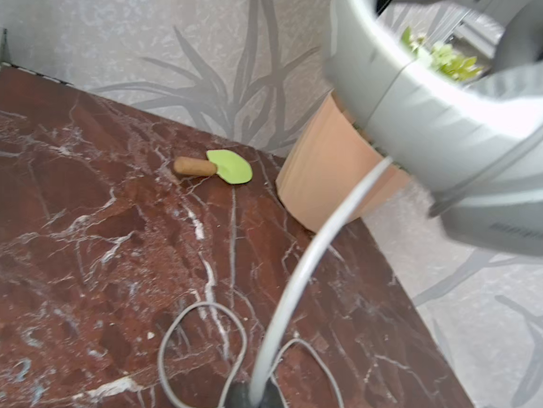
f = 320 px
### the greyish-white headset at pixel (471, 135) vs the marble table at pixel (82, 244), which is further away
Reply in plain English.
I'd go with the marble table.

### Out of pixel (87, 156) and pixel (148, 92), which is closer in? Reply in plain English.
Pixel (87, 156) is closest.

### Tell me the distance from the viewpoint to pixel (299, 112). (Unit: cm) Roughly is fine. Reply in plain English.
76 cm or so.

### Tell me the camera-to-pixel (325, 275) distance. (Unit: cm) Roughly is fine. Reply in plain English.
Around 54 cm.

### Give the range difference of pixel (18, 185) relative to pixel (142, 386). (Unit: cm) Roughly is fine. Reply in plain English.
Something like 4 cm.

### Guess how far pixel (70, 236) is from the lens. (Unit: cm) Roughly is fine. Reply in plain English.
Estimated at 31 cm.

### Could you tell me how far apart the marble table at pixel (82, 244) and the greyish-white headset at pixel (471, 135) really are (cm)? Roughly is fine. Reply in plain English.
Close to 33 cm.

